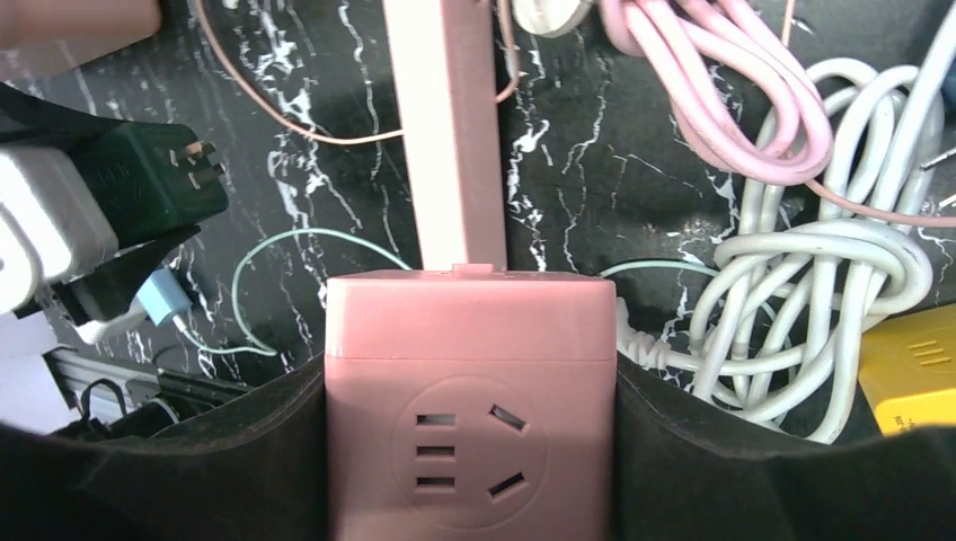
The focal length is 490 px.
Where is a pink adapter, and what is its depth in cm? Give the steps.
Pixel: (472, 355)
Endpoints: (327, 402), (612, 402)
Span in the image = 612 - 327 = 285 px
Physical span ≈ 5.6 cm
Depth = focal length · physical span / span in the image = 490 · 5.6 / 285 = 9.6 cm
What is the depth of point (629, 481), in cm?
9.4
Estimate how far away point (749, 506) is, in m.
0.07
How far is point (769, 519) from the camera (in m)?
0.07
